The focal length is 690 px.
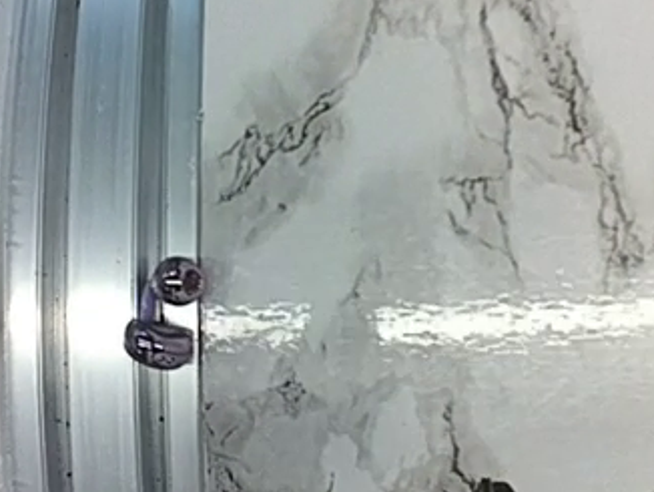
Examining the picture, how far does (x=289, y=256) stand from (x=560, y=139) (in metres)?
0.082

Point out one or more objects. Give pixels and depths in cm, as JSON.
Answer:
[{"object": "metal rail", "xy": [23, 215], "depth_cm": 18.8}, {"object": "dark shiny earbud", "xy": [159, 348], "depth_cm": 18.4}]

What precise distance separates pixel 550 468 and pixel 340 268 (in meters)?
0.081

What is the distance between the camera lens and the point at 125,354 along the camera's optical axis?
184 millimetres

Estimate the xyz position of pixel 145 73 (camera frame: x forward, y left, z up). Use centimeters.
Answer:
(19.0, 5.2, 4.9)

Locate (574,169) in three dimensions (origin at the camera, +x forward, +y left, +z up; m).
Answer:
(0.184, -0.069, 0.020)

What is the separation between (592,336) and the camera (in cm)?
18.1

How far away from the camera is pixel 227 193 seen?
0.607 feet

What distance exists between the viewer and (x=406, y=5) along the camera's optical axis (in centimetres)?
18.8

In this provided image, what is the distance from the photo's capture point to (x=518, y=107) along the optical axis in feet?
0.608

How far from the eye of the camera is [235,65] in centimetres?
18.7

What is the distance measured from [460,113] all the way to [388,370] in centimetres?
7.2

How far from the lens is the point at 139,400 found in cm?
18.3

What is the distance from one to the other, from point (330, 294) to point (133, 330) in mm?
55

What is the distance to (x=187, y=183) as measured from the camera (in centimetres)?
18.7
